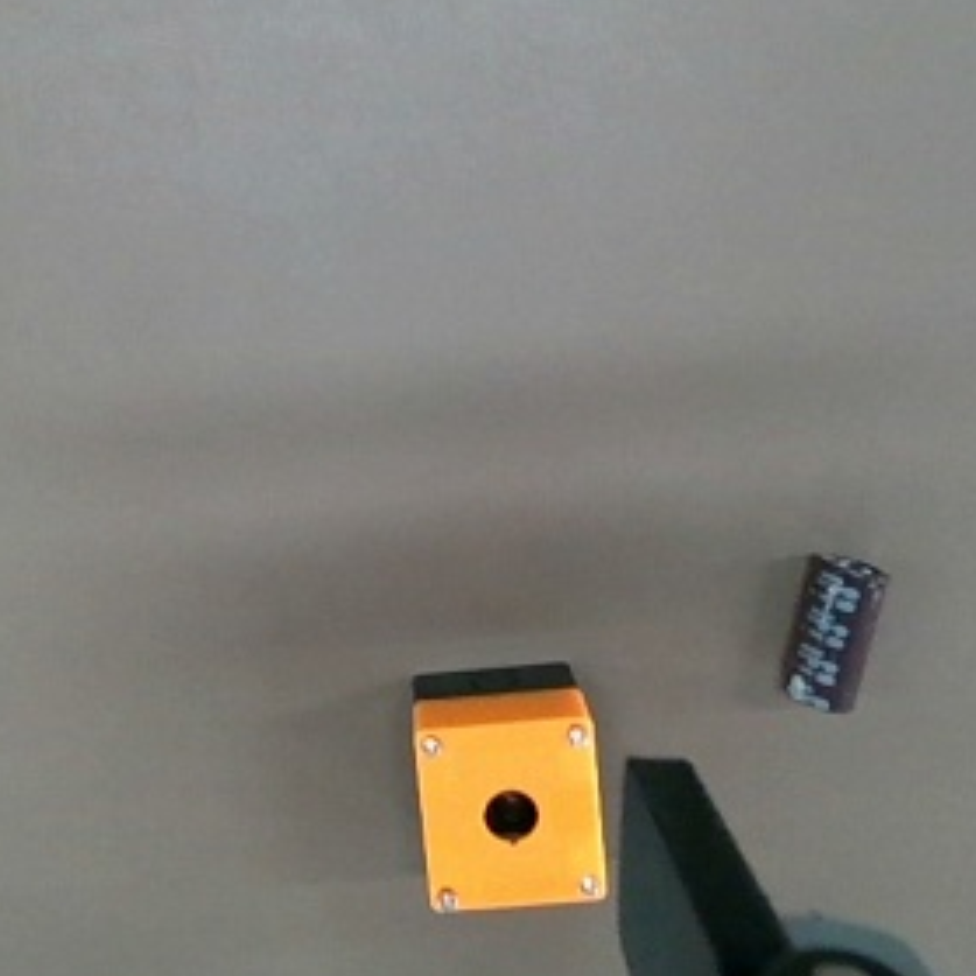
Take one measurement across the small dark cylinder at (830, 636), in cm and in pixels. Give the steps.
Actual size: about 6.6 cm
Edge pixels: (812, 710), (850, 560)
Size in the image = sqrt((850 - 812)^2 + (710 - 560)^2) = 155 px
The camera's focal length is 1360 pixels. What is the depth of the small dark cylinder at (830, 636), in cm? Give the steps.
Depth = focal length * actual size / size in the image = 1360 * 6.6 / 155 = 57.9 cm
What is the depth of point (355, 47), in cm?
57.9
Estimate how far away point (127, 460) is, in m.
0.601
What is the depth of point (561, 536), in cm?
59.6
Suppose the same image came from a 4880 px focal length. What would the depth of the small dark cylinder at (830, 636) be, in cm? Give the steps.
Depth = focal length * actual size / size in the image = 4880 * 6.6 / 155 = 207.8 cm
